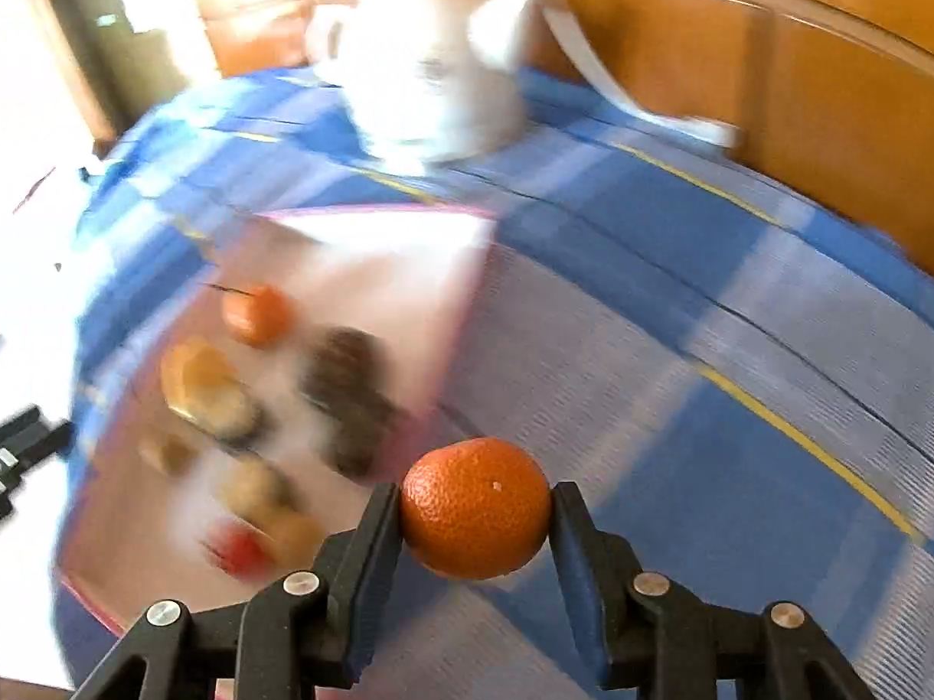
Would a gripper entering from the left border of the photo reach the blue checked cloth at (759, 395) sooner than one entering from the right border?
no

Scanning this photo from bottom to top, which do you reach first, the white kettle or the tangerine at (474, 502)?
the tangerine

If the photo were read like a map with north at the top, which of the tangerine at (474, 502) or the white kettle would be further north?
the white kettle

